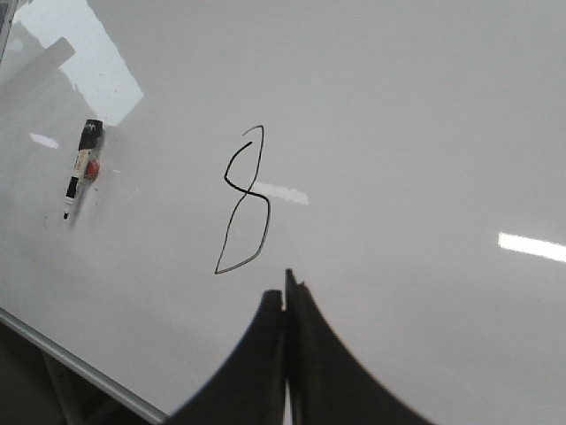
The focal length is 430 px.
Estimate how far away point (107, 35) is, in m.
0.64
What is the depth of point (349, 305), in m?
0.40
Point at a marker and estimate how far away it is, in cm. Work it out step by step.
Position in the image: (93, 126)
Opposite edges: (64, 206), (97, 119)
Span in pixels = √((97 − 64)² + (206 − 119)²) = 93 px
Real span ≈ 12.5 cm
Depth = focal length × real span / span in pixels = 430 × 12.5 / 93 = 57.8 cm
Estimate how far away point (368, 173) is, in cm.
41.4
